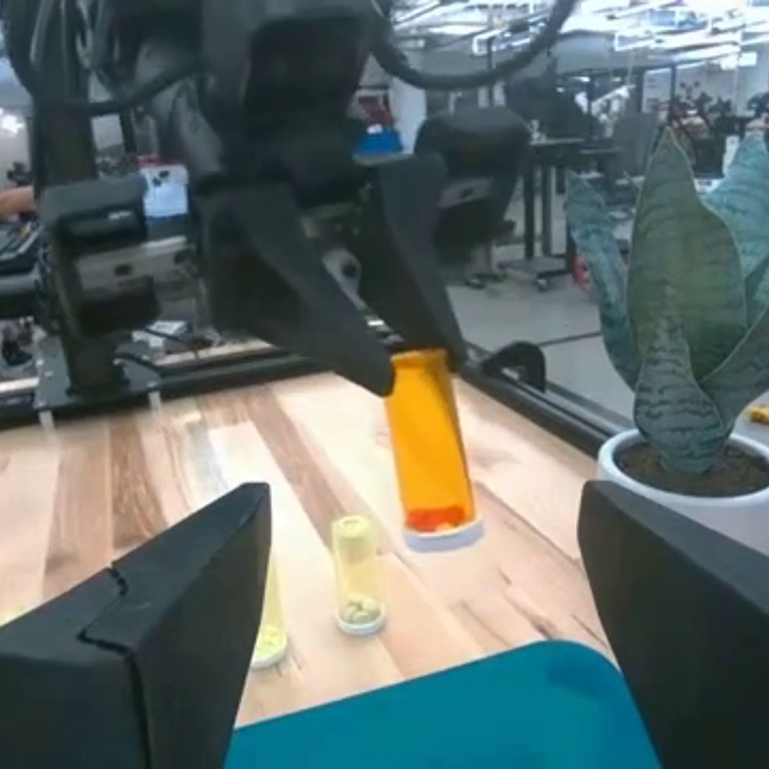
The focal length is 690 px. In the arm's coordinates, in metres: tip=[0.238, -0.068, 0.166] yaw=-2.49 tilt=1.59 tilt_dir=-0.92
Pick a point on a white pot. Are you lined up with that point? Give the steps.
White pot: pixel (746, 515)
Where the gripper would land if lowered vertically: below the image
Gap right in the image: about 0.171 m
Gap up in the image: about 0.191 m
Image right, in the arm's axes = (cos(yaw), sin(yaw)) = (cos(-2.49), sin(-2.49)) = (-0.795, -0.606)
Image up, in the arm's axes = (-sin(yaw), cos(yaw)) = (0.606, -0.795)
Move = gap right * image right + gap up * image up = 0.171 * (-0.795, -0.606) + 0.191 * (0.606, -0.795) = (-0.020, -0.255) m
Goal = tip + move = (0.238, -0.068) + (-0.020, -0.255) = (0.218, -0.323) m
Distance to move = sqrt((-0.020)^2 + (-0.255)^2) = 0.256 m
Lined up (within 0.02 m)? 0.256 >= 0.02, so no
